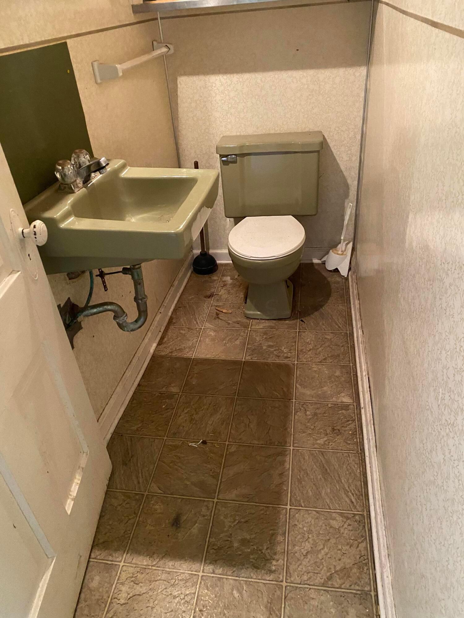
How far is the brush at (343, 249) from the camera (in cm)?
254.6
